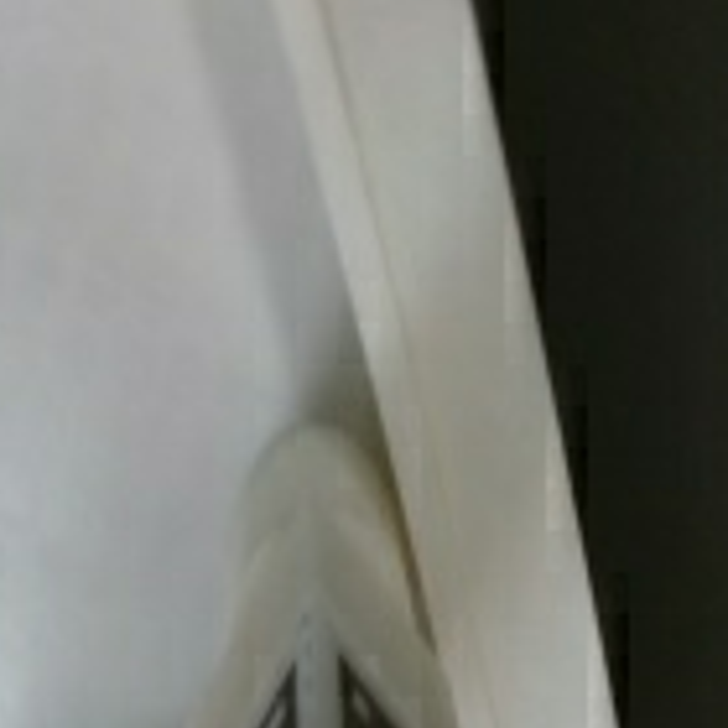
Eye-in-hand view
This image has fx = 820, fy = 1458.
### The point at column 533, row 564 closer than 300 millimeters to the lens? True or false?
True.

### The point at column 694, row 371 closer than 240 millimeters to the lens? True or false?
True.

### The point at column 491, row 7 closer than 220 millimeters to the lens? True or false?
True.

### The point at column 345, row 288 closer than 290 millimeters to the lens? True or false?
True.

### The point at column 132, row 611 closer than 68 millimeters to the lens? True or false?
False.

### The point at column 23, row 704 closer than 300 millimeters to the lens? True or false?
True.

